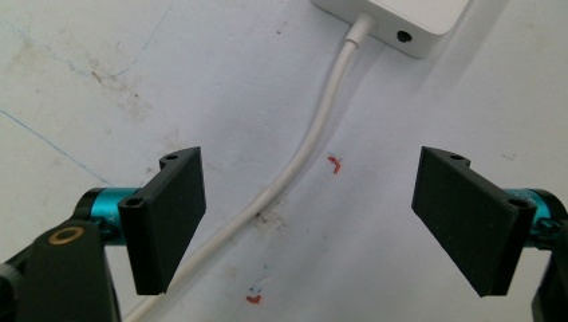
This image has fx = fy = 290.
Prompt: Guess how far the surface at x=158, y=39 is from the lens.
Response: 8 inches

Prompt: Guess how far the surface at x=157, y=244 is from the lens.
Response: 3 inches

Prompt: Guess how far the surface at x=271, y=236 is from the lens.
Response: 7 inches

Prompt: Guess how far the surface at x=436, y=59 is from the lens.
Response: 7 inches

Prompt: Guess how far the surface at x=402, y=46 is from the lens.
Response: 7 inches

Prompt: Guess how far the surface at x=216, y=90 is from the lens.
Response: 8 inches

